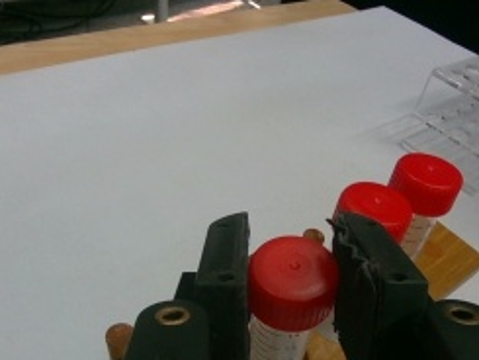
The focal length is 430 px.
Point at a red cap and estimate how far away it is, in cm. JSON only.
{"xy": [294, 270], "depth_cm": 9.2}
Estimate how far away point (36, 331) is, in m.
0.216
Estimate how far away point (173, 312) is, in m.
0.071
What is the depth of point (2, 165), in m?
0.294
